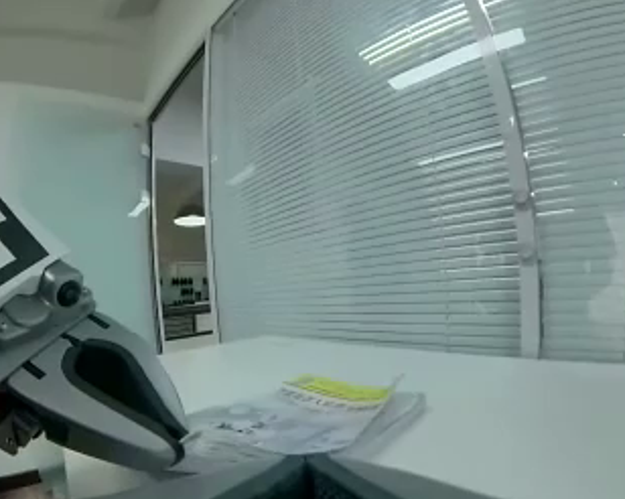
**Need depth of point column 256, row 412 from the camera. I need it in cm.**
The estimated depth of point column 256, row 412 from the camera is 29 centimeters.

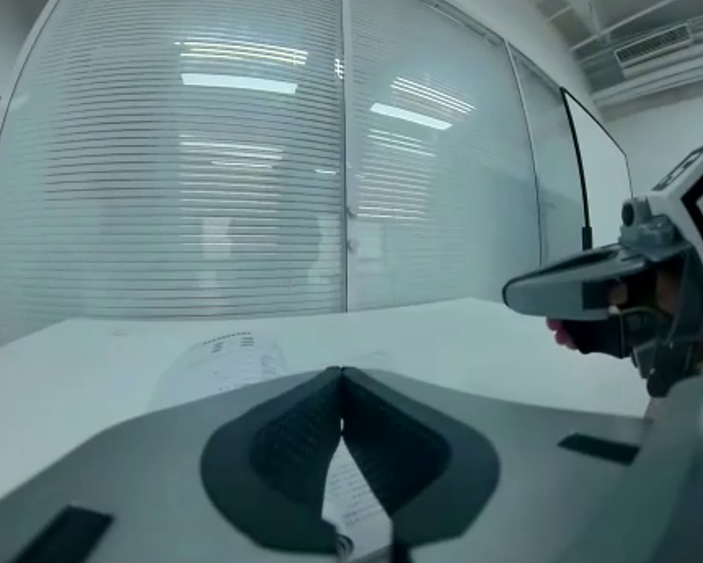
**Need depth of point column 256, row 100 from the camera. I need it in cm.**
The estimated depth of point column 256, row 100 from the camera is 53 centimeters.

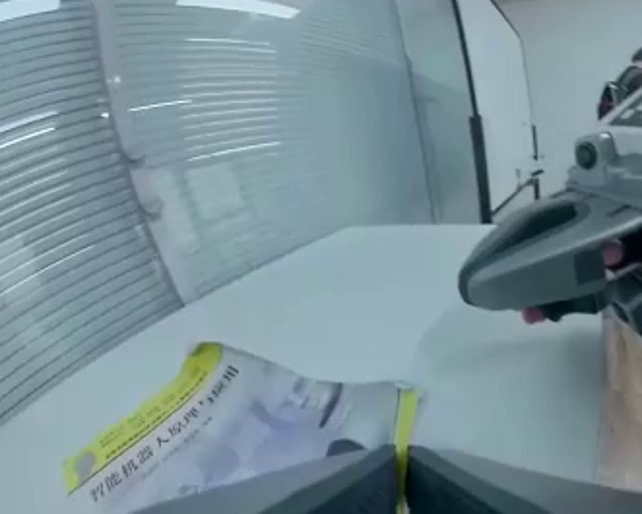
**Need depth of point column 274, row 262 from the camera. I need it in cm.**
The estimated depth of point column 274, row 262 from the camera is 67 centimeters.

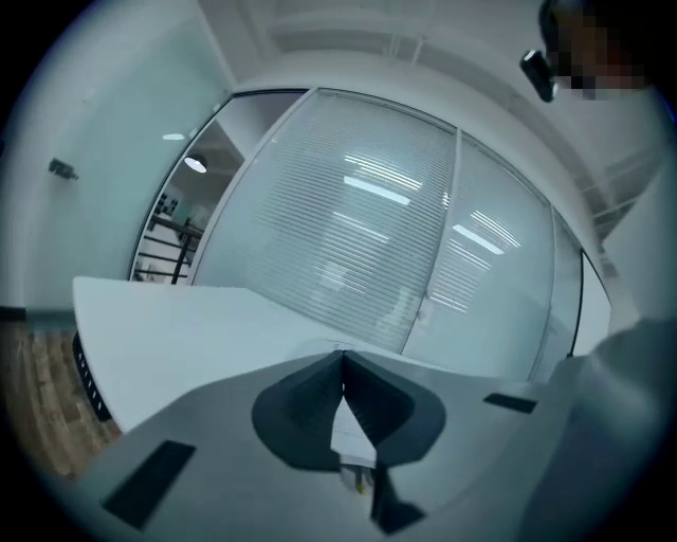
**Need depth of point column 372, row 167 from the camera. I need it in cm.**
The estimated depth of point column 372, row 167 from the camera is 72 centimeters.

